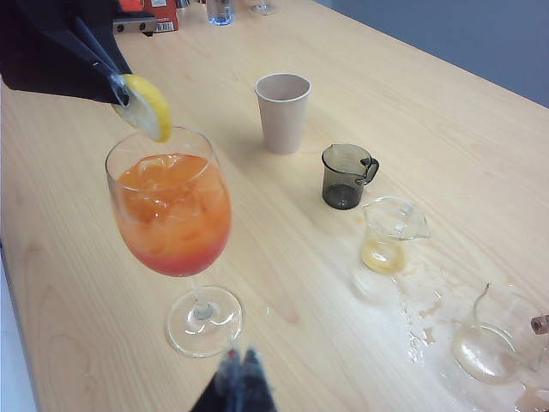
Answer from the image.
> The lemon slice near (146,112), left or right of the fingertips, and how much?
7.4 cm to the left
> If we only count the gripper's forward direction, how far is the lemon slice near (146,112) from the fingertips?
about 16.4 cm
